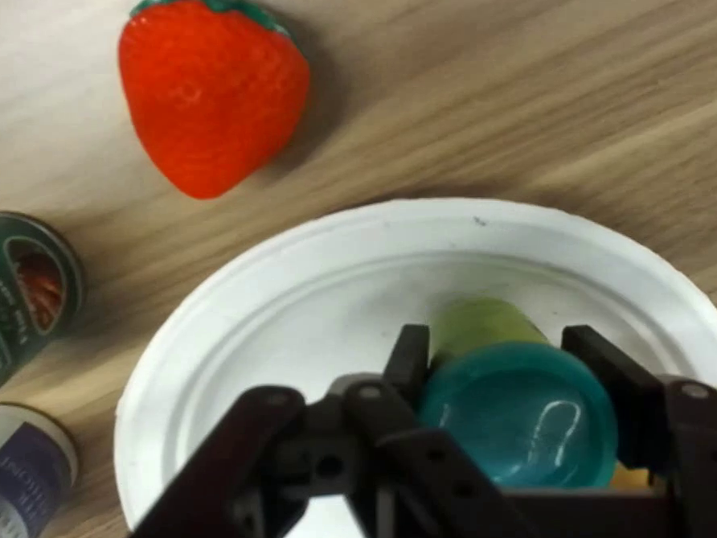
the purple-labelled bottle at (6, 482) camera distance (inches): 7.5
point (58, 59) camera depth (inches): 6.9
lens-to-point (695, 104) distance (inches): 6.7
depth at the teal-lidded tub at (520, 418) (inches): 5.3
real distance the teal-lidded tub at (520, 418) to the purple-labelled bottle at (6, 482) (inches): 6.3
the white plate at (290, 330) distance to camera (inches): 7.6
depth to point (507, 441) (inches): 5.3
